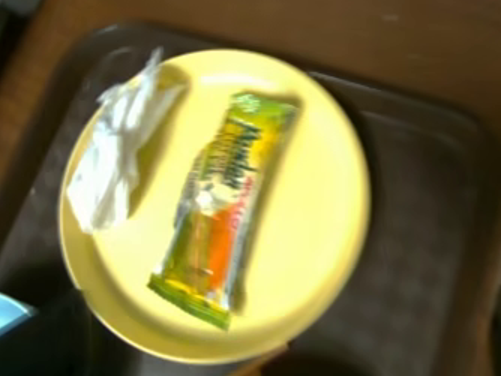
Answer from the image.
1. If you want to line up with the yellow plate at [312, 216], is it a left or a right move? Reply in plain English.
From the hand's current position, the yellow plate at [312, 216] is to the right.
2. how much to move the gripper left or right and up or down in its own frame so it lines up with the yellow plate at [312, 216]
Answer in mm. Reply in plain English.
In the gripper's own frame, pointing the fingers straight at the yellow plate at [312, 216] calls for a shift of 18 mm to the right and 84 mm down.
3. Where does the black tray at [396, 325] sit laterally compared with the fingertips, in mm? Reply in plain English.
With respect to the gripper tips, the lateral displacement of the black tray at [396, 325] is 64 mm to the right.
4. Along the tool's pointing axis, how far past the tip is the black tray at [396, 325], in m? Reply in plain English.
The approach depth from the fingertips to the black tray at [396, 325] is about 0.135 m.
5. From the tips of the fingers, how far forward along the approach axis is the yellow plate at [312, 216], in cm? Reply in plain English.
Only counting the approach direction, the yellow plate at [312, 216] is forward of the fingertip plane by 17.6 cm.
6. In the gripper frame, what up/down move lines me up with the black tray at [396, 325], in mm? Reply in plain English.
For the arm to point straight at the black tray at [396, 325], its up/down shift in the tool frame is 130 mm down.
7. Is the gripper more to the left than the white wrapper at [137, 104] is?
nope
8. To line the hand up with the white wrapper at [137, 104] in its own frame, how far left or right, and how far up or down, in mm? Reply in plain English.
The alignment correction needed for the white wrapper at [137, 104] in the gripper's frame is 86 mm to the left and 22 mm down.
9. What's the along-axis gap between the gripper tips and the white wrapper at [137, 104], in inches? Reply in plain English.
Projected onto the approach axis, the distance from the fingertips to the white wrapper at [137, 104] comes to 7.9 in.
